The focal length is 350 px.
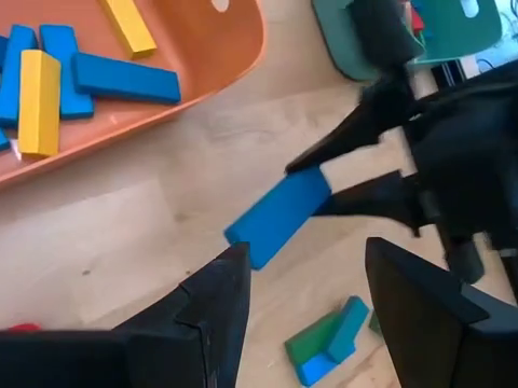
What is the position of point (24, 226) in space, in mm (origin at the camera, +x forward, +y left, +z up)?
(264, 175, -25)

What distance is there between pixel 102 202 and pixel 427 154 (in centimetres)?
24.8

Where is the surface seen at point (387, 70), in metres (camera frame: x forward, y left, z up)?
(0.178, -0.066, 0.064)

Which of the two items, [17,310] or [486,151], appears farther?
[17,310]

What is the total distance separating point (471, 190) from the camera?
15.3cm

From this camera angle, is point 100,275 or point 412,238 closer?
point 100,275

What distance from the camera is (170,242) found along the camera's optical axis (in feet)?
1.04

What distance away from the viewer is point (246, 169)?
0.37 meters

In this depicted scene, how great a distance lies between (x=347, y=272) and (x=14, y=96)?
36.9cm

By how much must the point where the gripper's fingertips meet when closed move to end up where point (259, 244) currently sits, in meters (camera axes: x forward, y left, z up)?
(0.097, 0.013, -0.010)

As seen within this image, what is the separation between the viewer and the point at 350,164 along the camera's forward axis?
458 millimetres

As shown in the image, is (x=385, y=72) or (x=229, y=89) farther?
(x=229, y=89)

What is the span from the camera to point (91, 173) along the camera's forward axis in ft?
0.97

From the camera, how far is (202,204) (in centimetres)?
34.1

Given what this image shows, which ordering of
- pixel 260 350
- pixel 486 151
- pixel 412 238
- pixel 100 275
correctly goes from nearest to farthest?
pixel 486 151
pixel 100 275
pixel 260 350
pixel 412 238

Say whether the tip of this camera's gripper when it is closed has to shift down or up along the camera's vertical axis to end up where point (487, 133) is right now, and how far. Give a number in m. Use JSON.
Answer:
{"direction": "up", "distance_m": 0.049}

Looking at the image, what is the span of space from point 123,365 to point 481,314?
0.06m

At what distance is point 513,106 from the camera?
169 mm

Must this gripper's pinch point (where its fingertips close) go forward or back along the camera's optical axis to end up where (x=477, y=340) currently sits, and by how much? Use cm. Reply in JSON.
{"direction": "back", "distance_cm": 5.5}

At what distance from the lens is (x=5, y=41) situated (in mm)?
268

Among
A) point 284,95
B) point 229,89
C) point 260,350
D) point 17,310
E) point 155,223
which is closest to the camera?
point 17,310

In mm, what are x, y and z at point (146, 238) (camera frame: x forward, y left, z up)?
(308, 98, -39)

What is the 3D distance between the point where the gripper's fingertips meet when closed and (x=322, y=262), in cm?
30.8

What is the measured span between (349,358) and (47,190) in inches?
13.92

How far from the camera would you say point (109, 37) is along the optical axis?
32.1 cm

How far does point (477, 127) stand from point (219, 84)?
0.18 m

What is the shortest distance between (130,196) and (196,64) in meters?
0.14
